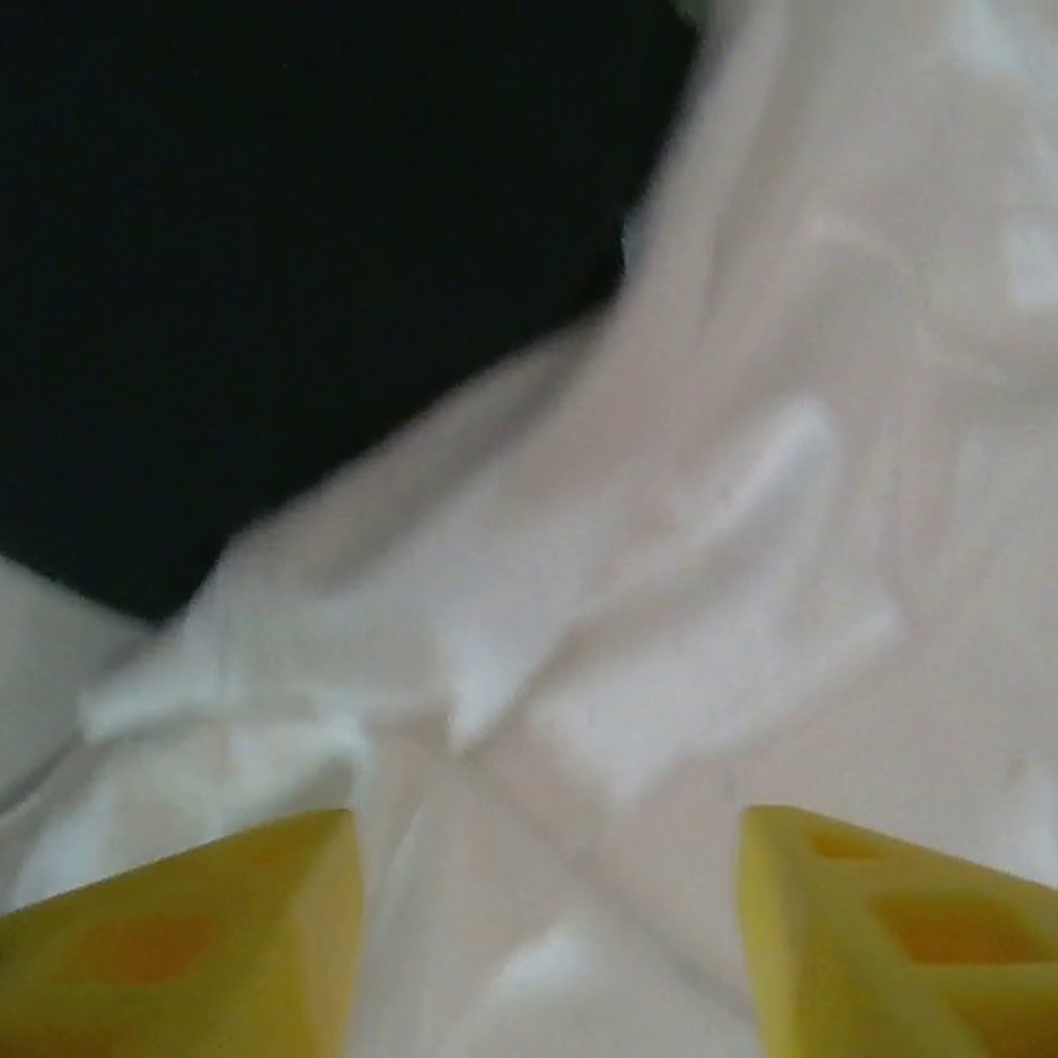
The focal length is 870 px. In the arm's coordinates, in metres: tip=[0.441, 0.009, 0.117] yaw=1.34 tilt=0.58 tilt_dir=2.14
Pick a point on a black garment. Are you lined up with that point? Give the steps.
Black garment: at (164, 252)
Going straight down, the gripper lands at: (358, 683)
Gap right in the picture ≈ -0.036 m
Gap up in the picture ≈ 0.070 m
Picture right, in the arm's axes = (cos(yaw), sin(yaw)) = (cos(1.34), sin(1.34)) = (0.229, 0.973)
Picture up, in the arm's axes = (-sin(yaw), cos(yaw)) = (-0.973, 0.229)
Move = gap right × picture right + gap up × picture up = -0.036 × (0.229, 0.973) + 0.070 × (-0.973, 0.229) = (-0.076, -0.019) m
Goal = tip + move = (0.441, 0.009) + (-0.076, -0.019) = (0.365, -0.010) m
Distance to move = √((-0.076)² + (-0.019)²) = 0.078 m
Lined up (within 0.02 m)? 0.078 ≥ 0.02, so no
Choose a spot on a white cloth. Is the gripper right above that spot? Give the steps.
White cloth: at (854, 527)
Going straight down, the gripper lands at: (358, 683)
Gap right in the picture ≈ 0.130 m
Gap up in the picture ≈ 0.028 m
Picture right, in the arm's axes = (cos(yaw), sin(yaw)) = (cos(1.34), sin(1.34)) = (0.229, 0.973)
Picture up, in the arm's axes = (-sin(yaw), cos(yaw)) = (-0.973, 0.229)
Move = gap right × picture right + gap up × picture up = 0.130 × (0.229, 0.973) + 0.028 × (-0.973, 0.229) = (0.003, 0.133) m
Goal = tip + move = (0.441, 0.009) + (0.003, 0.133) = (0.444, 0.142) m
Distance to move = √(0.003² + 0.133²) = 0.133 m
Lined up (within 0.02 m)? 0.133 ≥ 0.02, so no
